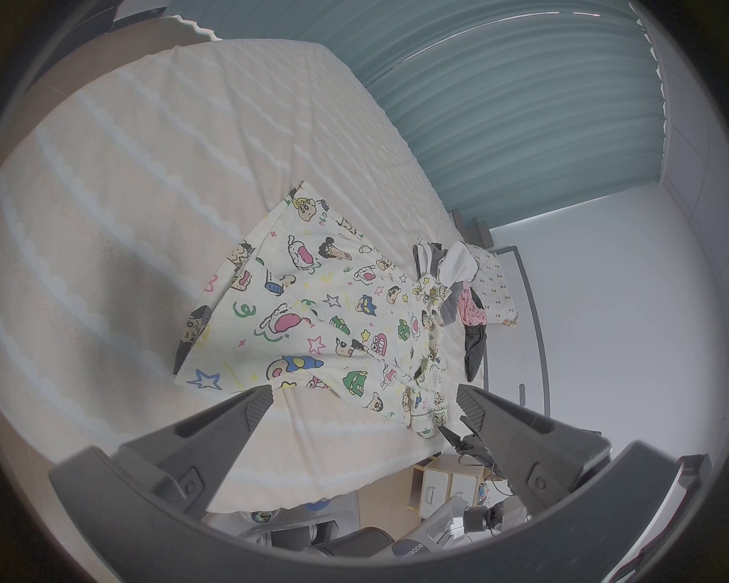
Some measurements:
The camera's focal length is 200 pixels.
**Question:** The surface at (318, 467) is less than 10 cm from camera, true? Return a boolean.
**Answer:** false

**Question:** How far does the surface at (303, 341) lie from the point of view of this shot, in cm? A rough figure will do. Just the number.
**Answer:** 21

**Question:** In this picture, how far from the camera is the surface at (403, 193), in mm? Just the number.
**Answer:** 667

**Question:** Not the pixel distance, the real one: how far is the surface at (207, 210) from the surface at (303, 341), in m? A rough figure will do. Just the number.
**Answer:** 0.18

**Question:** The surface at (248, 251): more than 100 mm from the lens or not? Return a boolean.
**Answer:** true

